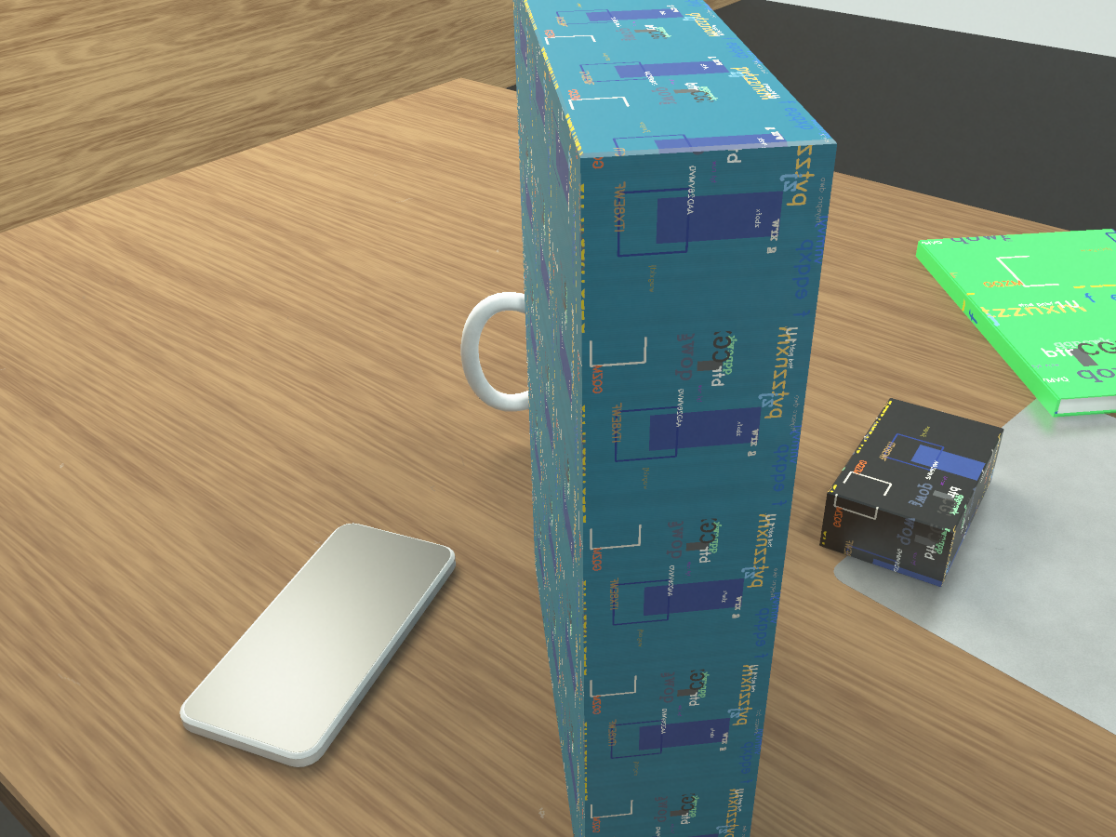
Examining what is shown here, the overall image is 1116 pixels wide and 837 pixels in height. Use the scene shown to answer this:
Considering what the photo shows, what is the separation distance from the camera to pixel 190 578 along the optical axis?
0.552 m

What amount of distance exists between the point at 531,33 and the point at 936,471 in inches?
12.98

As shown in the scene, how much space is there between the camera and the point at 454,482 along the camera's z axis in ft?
2.017

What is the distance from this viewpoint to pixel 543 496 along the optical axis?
44.6 cm

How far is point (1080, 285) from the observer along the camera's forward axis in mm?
769

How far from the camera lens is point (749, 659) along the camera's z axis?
329 millimetres

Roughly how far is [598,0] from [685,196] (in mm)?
136

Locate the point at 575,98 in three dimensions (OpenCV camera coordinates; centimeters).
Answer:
(0.4, -7.8, 26.9)

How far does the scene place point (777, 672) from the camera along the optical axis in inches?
19.39

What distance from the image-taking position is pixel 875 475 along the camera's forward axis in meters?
0.554

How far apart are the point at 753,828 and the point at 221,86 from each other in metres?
3.313

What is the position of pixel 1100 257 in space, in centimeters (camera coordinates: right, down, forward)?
(39.7, -11.8, 80.6)

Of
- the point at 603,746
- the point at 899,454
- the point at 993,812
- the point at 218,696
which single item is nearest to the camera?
the point at 603,746

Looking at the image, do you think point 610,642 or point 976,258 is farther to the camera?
point 976,258

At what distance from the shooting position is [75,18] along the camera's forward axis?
114.87 inches

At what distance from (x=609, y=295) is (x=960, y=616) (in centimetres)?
34.1

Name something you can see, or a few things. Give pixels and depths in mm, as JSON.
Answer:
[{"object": "box", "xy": [911, 490], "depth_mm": 543}]

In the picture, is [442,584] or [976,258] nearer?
[442,584]
